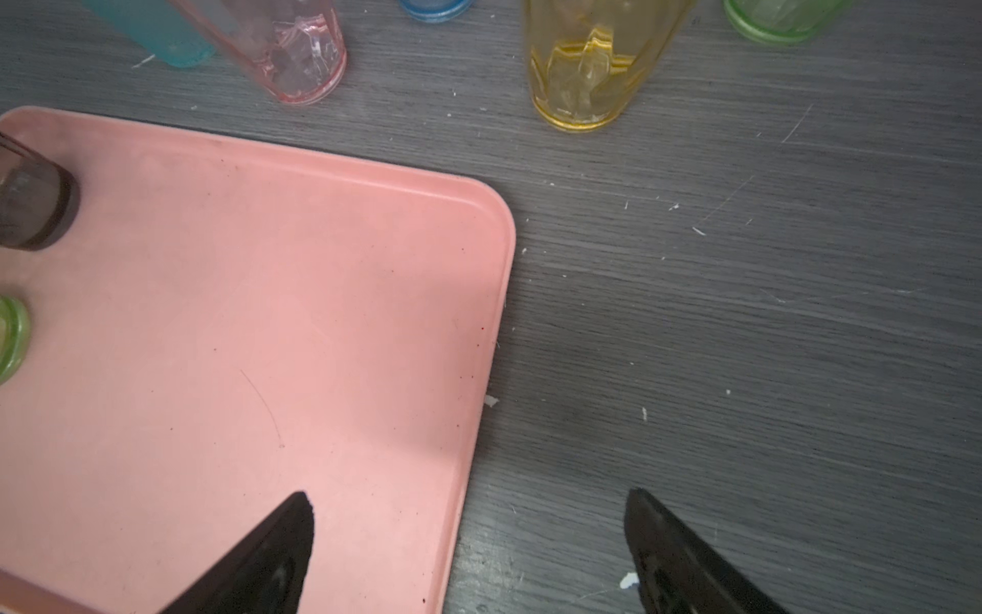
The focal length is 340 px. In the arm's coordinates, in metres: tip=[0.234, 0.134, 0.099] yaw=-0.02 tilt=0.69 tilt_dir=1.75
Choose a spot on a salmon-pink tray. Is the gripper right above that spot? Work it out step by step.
Salmon-pink tray: at (264, 299)
Going straight down, the gripper lands at: (495, 448)
Error right in the picture ≈ -0.138 m
Error up in the picture ≈ 0.078 m
Picture right, in the arm's axes = (cos(yaw), sin(yaw)) = (cos(-0.02), sin(-0.02)) = (1.000, -0.020)
Picture up, in the arm's axes = (-sin(yaw), cos(yaw)) = (0.020, 1.000)
Move = error right × picture right + error up × picture up = -0.138 × (1.000, -0.020) + 0.078 × (0.020, 1.000) = (-0.136, 0.081) m
Goal = tip + move = (0.234, 0.134) + (-0.136, 0.081) = (0.098, 0.215) m
Distance to move = √((-0.136)² + 0.081²) = 0.158 m
Lined up (within 0.02 m)? 0.158 ≥ 0.02, so no
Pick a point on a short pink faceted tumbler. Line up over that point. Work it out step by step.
Short pink faceted tumbler: at (281, 39)
Going straight down, the gripper lands at: (495, 448)
Error right in the picture ≈ -0.109 m
Error up in the picture ≈ 0.204 m
Picture right, in the arm's axes = (cos(yaw), sin(yaw)) = (cos(-0.02), sin(-0.02)) = (1.000, -0.020)
Picture up, in the arm's axes = (-sin(yaw), cos(yaw)) = (0.020, 1.000)
Move = error right × picture right + error up × picture up = -0.109 × (1.000, -0.020) + 0.204 × (0.020, 1.000) = (-0.105, 0.206) m
Goal = tip + move = (0.234, 0.134) + (-0.105, 0.206) = (0.129, 0.340) m
Distance to move = √((-0.105)² + 0.206²) = 0.231 m
Already lined up (within 0.02 m)? 0.231 ≥ 0.02, so no
